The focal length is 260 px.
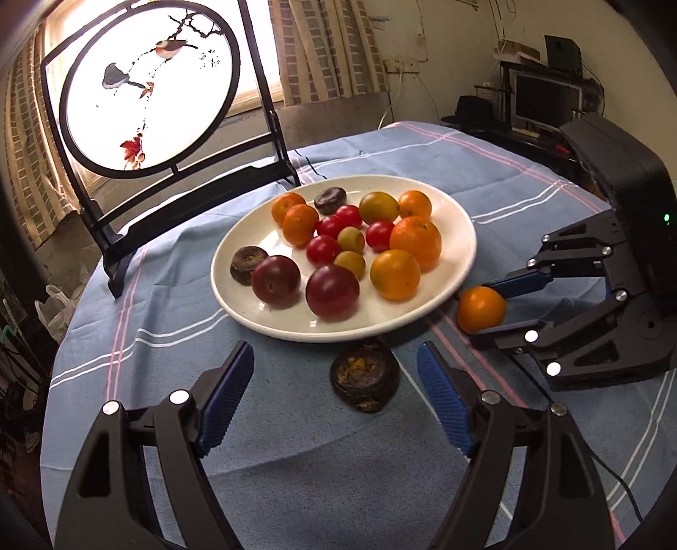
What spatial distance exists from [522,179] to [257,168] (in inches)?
17.42

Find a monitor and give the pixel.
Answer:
(542, 102)

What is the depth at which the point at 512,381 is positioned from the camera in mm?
137

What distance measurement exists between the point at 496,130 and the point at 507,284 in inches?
44.46

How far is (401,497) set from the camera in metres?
0.102

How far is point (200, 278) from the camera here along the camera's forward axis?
0.946ft

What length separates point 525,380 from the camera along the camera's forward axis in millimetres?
133

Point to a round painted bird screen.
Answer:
(148, 89)

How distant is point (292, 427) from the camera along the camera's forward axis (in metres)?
0.146

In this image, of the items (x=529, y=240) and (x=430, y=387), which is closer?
(x=430, y=387)

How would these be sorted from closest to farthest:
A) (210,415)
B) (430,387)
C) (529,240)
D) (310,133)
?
1. (210,415)
2. (430,387)
3. (529,240)
4. (310,133)

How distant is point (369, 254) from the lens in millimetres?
246

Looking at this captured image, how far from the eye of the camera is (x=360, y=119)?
102.6 centimetres

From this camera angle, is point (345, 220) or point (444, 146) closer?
point (345, 220)

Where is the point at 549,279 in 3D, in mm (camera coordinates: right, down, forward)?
(148, 1, 135)

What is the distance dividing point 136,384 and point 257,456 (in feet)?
0.431

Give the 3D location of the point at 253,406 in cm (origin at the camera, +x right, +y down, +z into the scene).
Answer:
(-5.7, 8.9, 15.9)

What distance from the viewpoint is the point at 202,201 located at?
1.205ft

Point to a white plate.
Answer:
(292, 329)

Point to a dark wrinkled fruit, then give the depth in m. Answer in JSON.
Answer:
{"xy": [365, 377], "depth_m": 0.143}

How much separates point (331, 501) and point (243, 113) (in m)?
1.145
